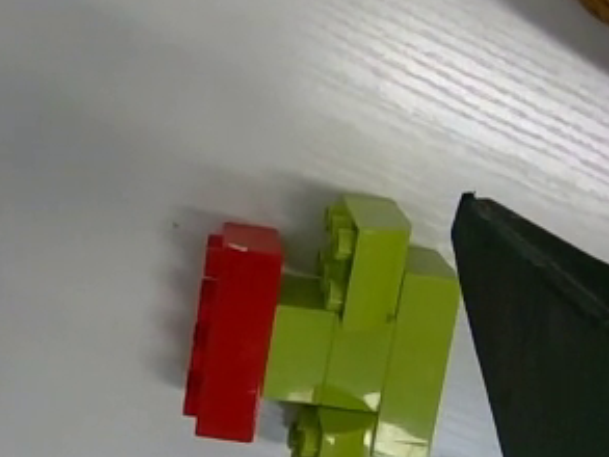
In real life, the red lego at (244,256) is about 6.8 centimeters long.
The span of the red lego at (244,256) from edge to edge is 2.4 centimeters.
